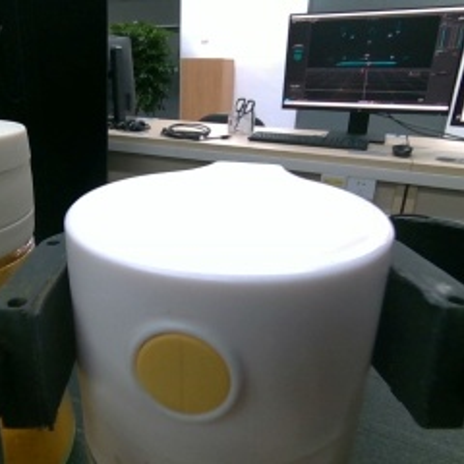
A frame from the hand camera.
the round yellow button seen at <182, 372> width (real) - 1.5 cm
